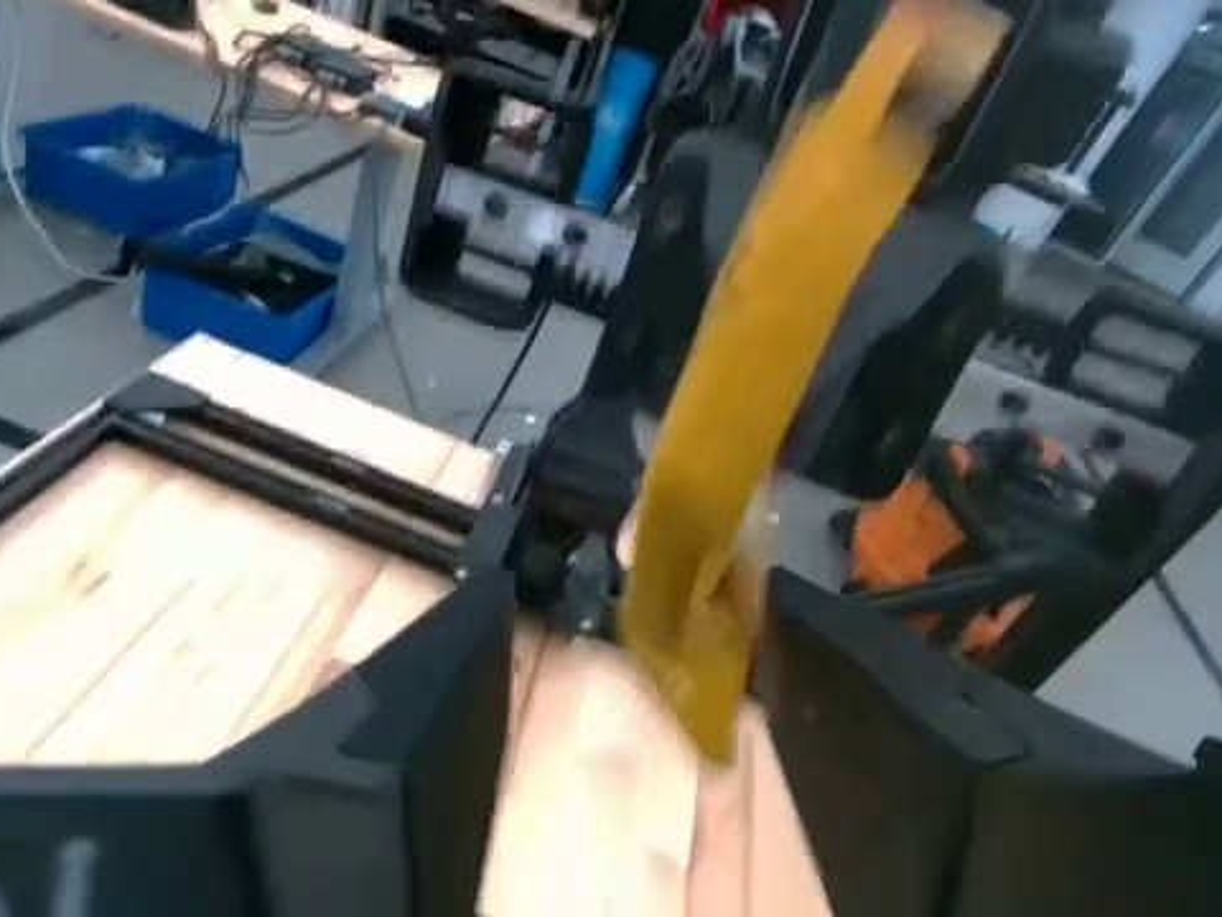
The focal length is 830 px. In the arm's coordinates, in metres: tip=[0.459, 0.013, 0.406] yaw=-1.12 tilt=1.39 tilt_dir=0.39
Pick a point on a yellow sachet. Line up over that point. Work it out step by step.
Yellow sachet: pixel (772, 406)
Where the gripper would land: (638, 610)
Error right in the image ≈ 0.004 m
Error up in the image ≈ 0.000 m
Image right, in the arm's axes = (cos(yaw), sin(yaw)) = (cos(-1.12), sin(-1.12)) = (0.436, -0.900)
Image up, in the arm's axes = (-sin(yaw), cos(yaw)) = (0.900, 0.436)
Move = error right * image right + error up * image up = 0.004 * (0.436, -0.900) + 0.000 * (0.900, 0.436) = (0.002, -0.004) m
New position = tip + move = (0.459, 0.013) + (0.002, -0.004) = (0.461, 0.009) m
Distance to move = sqrt(0.002^2 + (-0.004)^2) = 0.004 m
Lined up before the move (within 0.02 m)? 0.004 < 0.02, so yes
